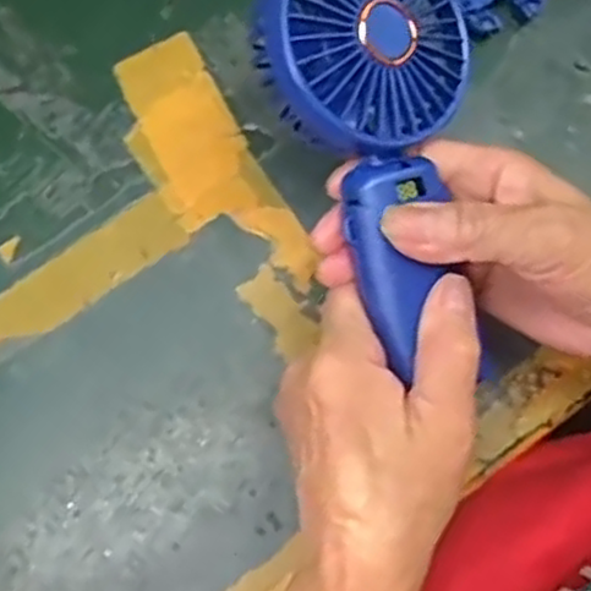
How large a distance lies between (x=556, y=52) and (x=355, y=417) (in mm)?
242

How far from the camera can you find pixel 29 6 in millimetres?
433

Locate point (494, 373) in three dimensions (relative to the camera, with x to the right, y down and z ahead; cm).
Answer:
(9.4, 3.5, 41.2)

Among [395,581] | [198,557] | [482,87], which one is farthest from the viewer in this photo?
[482,87]

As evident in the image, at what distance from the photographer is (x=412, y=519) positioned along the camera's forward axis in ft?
1.025

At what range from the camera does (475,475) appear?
16.00 inches

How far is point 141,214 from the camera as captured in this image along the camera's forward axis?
1.385 feet

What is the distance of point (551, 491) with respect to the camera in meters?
0.428

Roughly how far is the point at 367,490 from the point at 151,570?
0.134 metres

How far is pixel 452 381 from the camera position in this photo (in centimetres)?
31.4

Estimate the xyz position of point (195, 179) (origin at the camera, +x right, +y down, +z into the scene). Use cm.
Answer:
(-5.1, -6.0, 42.6)

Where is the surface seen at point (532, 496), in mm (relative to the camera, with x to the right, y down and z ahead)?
(113, 94, 429)

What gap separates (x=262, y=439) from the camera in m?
0.410

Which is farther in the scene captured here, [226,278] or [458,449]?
[226,278]

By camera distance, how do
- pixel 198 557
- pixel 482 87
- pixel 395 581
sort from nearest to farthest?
pixel 395 581, pixel 198 557, pixel 482 87

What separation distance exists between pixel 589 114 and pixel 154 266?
236 millimetres

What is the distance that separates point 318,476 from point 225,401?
99 millimetres

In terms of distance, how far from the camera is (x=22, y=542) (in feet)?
1.305

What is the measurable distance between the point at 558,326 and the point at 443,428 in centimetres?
6.8

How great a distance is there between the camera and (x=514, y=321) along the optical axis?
0.353m

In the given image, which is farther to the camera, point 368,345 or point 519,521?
point 519,521

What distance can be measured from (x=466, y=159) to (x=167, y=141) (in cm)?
16.3

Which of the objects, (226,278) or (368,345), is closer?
(368,345)
